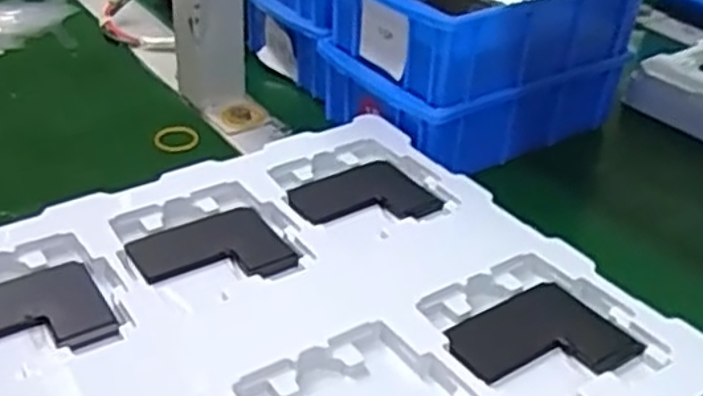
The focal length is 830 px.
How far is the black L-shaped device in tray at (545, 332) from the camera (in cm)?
39.7
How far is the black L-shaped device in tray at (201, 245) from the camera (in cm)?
44.7
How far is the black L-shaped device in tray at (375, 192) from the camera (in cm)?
49.6
